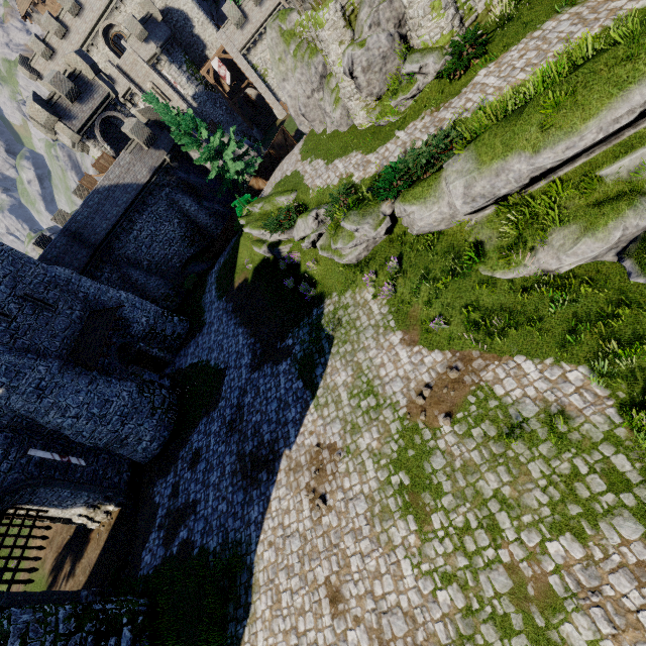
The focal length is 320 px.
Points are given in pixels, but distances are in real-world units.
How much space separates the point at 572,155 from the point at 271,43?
24.1 metres

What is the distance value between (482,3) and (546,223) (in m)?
11.3

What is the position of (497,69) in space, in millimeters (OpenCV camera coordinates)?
(6275, -9149, 11641)

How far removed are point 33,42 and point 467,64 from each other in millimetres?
51020

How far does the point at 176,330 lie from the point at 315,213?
642 inches

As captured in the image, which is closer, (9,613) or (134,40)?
(9,613)

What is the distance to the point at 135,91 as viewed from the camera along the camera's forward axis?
39.2 m

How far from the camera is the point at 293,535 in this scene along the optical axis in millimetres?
10875

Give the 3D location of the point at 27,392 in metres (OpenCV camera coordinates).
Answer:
(-14.85, 3.48, 16.25)

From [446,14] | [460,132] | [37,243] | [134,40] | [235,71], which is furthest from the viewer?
[235,71]

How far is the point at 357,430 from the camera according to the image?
1128cm

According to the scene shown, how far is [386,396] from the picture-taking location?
11.2 meters

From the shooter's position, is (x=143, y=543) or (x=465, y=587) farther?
(x=143, y=543)

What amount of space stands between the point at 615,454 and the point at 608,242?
5.07 metres

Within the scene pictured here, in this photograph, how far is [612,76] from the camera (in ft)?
23.7

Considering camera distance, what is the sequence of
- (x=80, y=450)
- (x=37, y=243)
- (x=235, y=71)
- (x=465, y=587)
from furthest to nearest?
(x=235, y=71)
(x=37, y=243)
(x=80, y=450)
(x=465, y=587)

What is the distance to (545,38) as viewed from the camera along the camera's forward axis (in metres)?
10.6

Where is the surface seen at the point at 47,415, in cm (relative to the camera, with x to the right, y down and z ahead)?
(-1450, 487, 1703)

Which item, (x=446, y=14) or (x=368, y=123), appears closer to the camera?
(x=446, y=14)

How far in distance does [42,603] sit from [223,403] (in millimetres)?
11220

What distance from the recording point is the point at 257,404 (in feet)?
51.7

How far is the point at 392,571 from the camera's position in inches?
335

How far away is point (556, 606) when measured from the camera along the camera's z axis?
21.0 feet
